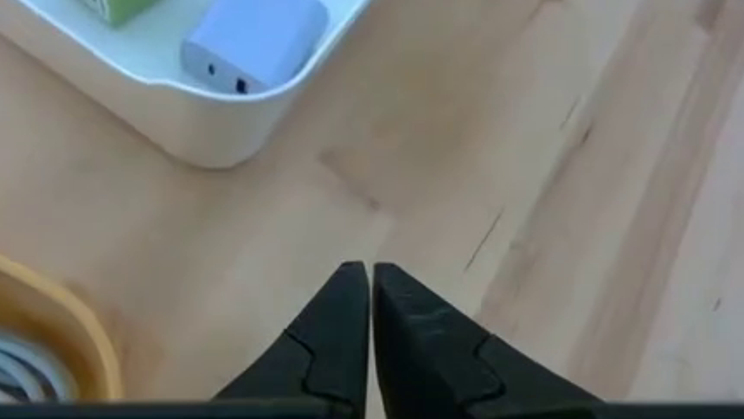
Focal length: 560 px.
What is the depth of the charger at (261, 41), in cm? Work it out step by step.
Actual span ≈ 4.2 cm
Edges: (212, 6), (300, 70)
Span in pixels = √((300 - 212)² + (70 - 6)²) = 109 px
Depth = focal length · actual span / span in pixels = 560 · 4.2 / 109 = 21.6 cm
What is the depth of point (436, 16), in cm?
26.5
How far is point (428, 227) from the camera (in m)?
0.232
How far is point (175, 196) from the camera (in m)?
0.212
